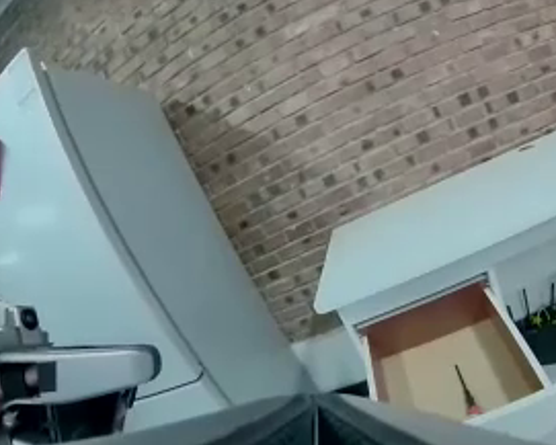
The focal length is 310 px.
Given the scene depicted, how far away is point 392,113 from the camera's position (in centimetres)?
101.5

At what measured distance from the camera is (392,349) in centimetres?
66.1

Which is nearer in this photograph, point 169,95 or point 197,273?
point 197,273

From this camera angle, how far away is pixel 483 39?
88.5 centimetres

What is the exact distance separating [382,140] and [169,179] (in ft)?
2.403

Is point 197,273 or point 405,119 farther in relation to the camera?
point 405,119

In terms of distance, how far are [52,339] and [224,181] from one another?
0.774 m

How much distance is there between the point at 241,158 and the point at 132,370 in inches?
40.39

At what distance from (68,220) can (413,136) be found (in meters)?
1.054

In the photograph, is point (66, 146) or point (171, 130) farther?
point (171, 130)

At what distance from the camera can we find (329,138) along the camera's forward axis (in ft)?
3.536

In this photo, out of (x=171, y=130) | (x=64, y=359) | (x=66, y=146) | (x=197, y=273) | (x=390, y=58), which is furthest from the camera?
(x=171, y=130)

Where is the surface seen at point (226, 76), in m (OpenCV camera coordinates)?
(-0.196, -0.539, 1.099)

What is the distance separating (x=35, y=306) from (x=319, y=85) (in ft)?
3.608

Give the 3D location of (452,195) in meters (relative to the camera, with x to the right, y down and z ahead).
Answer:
(0.504, -0.082, 0.814)

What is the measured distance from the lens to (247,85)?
1.092 metres

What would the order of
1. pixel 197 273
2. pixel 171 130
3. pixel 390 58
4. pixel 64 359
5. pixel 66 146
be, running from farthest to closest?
pixel 171 130, pixel 390 58, pixel 197 273, pixel 66 146, pixel 64 359

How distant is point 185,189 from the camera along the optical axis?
104.3 cm

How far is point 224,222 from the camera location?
48.10 inches

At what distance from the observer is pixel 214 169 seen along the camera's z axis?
118.4cm

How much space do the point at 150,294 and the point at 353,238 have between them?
573 mm

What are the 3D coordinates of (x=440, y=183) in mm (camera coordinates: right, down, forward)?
(573, -144, 1009)

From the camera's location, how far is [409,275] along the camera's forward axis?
1.703 ft
